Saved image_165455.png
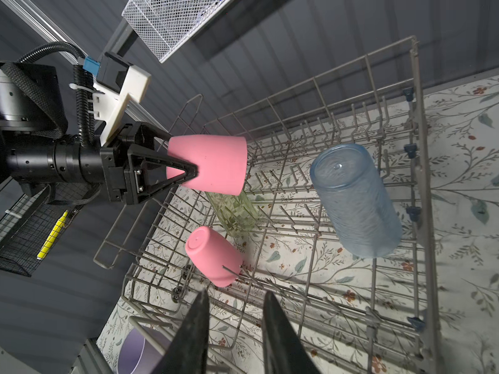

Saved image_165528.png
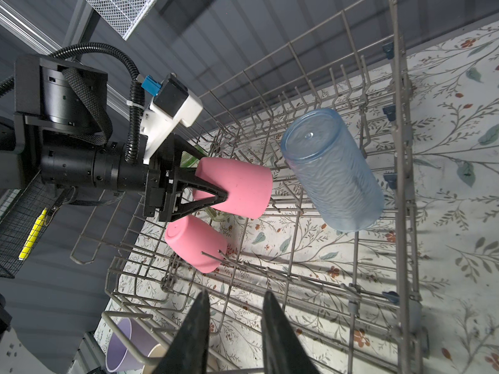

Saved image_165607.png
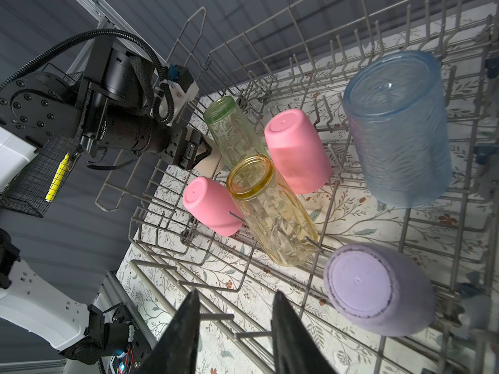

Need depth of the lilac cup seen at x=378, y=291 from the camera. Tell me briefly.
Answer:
About 15.6 centimeters.
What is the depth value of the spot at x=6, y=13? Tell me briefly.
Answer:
Its depth is about 49.5 centimeters.
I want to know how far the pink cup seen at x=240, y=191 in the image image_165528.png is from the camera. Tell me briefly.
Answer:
Depth: 29.2 centimeters.
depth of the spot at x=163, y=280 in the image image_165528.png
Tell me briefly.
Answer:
About 50.8 centimeters.
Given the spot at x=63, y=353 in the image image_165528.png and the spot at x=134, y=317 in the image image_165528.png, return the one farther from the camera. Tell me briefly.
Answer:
The spot at x=63, y=353 in the image image_165528.png, it's more distant.
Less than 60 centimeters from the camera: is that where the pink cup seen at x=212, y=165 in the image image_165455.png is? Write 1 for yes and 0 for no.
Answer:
1
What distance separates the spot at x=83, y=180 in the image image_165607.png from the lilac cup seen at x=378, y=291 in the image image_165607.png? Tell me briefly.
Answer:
About 81.7 centimeters apart.
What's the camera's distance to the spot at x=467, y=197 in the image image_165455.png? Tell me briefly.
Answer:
It's 32.0 centimeters away.
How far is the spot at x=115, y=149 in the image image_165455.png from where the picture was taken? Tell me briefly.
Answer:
Its depth is about 22.4 centimeters.
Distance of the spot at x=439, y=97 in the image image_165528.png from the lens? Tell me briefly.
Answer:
Depth: 34.2 centimeters.
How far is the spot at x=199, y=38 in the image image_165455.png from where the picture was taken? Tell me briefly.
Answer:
Roughly 52.8 centimeters.
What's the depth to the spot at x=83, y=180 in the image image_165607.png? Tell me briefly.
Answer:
Around 65.7 centimeters.
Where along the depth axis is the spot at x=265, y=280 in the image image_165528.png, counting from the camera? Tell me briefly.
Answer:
About 38.0 centimeters.
